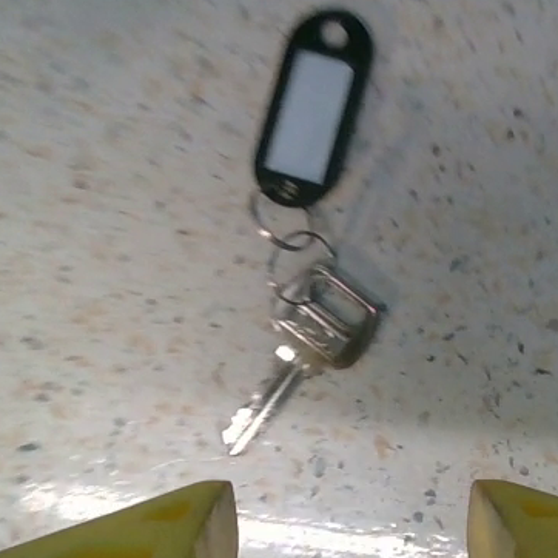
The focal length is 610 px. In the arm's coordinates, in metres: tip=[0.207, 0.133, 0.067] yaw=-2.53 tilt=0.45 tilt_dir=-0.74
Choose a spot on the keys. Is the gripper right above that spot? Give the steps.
Keys: pixel (307, 336)
Where the gripper would land: (375, 423)
Gap right in the image ≈ -0.017 m
Gap up in the image ≈ 0.021 m
Image right, in the arm's axes = (cos(yaw), sin(yaw)) = (cos(-2.53), sin(-2.53)) = (-0.819, -0.574)
Image up, in the arm's axes = (-sin(yaw), cos(yaw)) = (0.574, -0.819)
Move = gap right × image right + gap up × image up = -0.017 × (-0.819, -0.574) + 0.021 × (0.574, -0.819) = (0.026, -0.007) m
Goal = tip + move = (0.207, 0.133) + (0.026, -0.007) = (0.233, 0.126) m
Distance to move = √(0.026² + (-0.007)²) = 0.027 m
Lined up (within 0.02 m)? 0.027 ≥ 0.02, so no
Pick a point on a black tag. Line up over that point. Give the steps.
Black tag: pixel (310, 113)
Where the gripper would land: (375, 423)
Gap right in the image ≈ -0.015 m
Gap up in the image ≈ 0.076 m
Image right, in the arm's axes = (cos(yaw), sin(yaw)) = (cos(-2.53), sin(-2.53)) = (-0.819, -0.574)
Image up, in the arm's axes = (-sin(yaw), cos(yaw)) = (0.574, -0.819)
Move = gap right × image right + gap up × image up = -0.015 × (-0.819, -0.574) + 0.076 × (0.574, -0.819) = (0.056, -0.054) m
Goal = tip + move = (0.207, 0.133) + (0.056, -0.054) = (0.263, 0.079) m
Distance to move = √(0.056² + (-0.054)²) = 0.078 m
Lined up before the move (within 0.02 m)? 0.078 ≥ 0.02, so no
